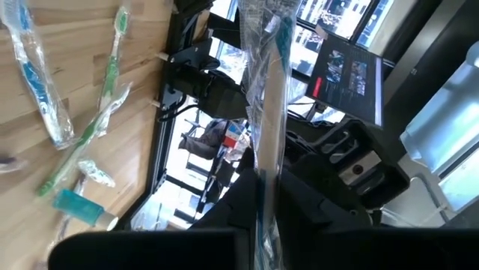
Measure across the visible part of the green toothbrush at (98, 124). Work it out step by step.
Actual span ~ 19.1 cm
Edge pixels: (43, 196), (130, 83)
Span in the image = sqrt((130 - 43)**2 + (196 - 83)**2) = 143 px
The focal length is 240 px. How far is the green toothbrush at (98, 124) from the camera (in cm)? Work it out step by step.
Depth = focal length * actual span / span in the image = 240 * 19.1 / 143 = 32.1 cm
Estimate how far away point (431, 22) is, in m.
2.511
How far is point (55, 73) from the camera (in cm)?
25.5
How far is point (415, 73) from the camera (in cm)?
269.3
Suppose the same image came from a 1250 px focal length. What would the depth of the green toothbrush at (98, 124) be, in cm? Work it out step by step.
Depth = focal length * actual span / span in the image = 1250 * 19.1 / 143 = 167.0 cm
